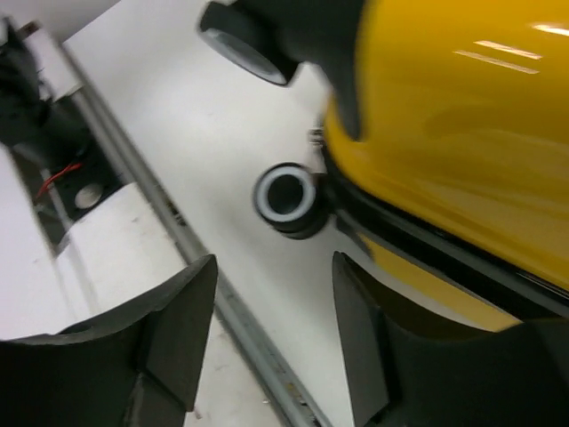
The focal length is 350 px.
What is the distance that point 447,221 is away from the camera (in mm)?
150

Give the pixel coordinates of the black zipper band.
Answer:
(427, 250)

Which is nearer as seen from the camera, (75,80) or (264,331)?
(264,331)

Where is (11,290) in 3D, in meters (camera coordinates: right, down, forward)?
(-0.296, 0.080, 0.373)

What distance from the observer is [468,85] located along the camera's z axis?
0.323 ft

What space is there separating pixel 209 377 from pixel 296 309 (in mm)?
89

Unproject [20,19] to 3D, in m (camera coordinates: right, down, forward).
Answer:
(-0.414, -0.306, 0.541)

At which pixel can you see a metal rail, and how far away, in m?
(250,338), 0.287 m

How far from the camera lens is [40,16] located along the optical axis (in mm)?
551

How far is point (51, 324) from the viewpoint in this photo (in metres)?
0.343

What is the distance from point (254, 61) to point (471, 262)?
0.138 m

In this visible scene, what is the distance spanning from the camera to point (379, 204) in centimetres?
17.0

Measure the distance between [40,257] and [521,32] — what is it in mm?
450

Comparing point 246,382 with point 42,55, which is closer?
point 246,382

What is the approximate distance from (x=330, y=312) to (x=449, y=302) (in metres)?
0.088

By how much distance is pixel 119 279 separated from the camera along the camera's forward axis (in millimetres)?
342

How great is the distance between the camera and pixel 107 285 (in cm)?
34.3

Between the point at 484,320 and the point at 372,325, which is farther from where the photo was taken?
the point at 484,320

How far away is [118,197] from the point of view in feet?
1.263
